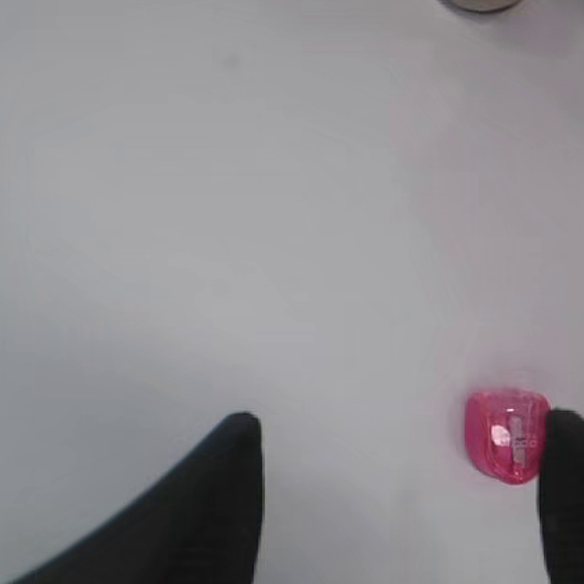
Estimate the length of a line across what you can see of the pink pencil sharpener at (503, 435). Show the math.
True size ≈ 3.9 cm
Edge pixels: (497, 477), (510, 391)
Apparent size = √((510 - 497)² + (477 - 391)²) = 87 px
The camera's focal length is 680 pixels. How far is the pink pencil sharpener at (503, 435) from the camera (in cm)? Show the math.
Depth = focal length · true size / apparent size = 680 · 3.9 / 87 = 30.5 cm
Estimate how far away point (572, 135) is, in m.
0.347
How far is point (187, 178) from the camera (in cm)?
28.4
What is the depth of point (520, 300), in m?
0.329
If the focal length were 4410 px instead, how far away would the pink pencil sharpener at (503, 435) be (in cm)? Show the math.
Depth = focal length · true size / apparent size = 4410 · 3.9 / 87 = 197.7 cm
